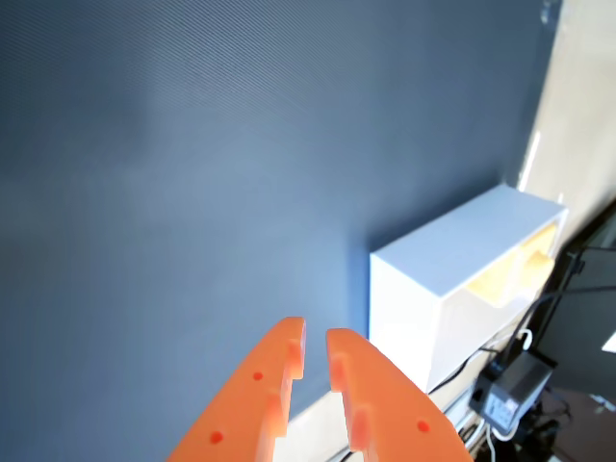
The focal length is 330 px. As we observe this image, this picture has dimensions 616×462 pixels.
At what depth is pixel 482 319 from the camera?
37.9 cm

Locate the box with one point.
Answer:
(434, 280)

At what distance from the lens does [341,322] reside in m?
0.29

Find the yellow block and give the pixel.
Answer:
(525, 268)

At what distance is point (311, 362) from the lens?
291mm

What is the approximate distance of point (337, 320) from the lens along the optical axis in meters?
0.28
